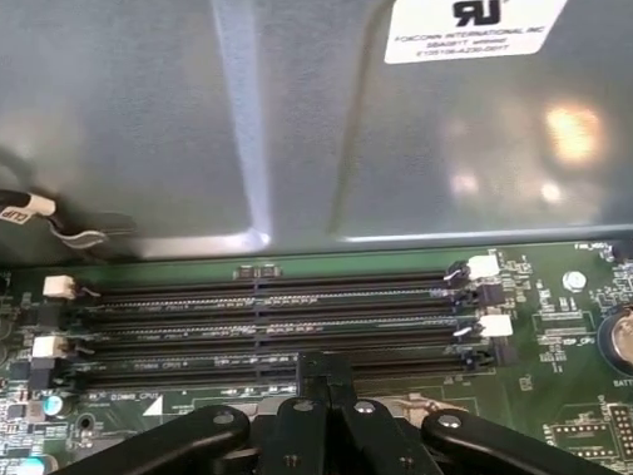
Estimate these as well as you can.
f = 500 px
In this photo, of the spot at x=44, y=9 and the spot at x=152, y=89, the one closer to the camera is the spot at x=44, y=9.
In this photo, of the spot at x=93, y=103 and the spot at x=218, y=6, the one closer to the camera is the spot at x=218, y=6.
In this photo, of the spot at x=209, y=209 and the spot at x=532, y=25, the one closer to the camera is the spot at x=532, y=25.
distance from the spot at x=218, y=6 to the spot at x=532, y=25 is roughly 6 centimeters
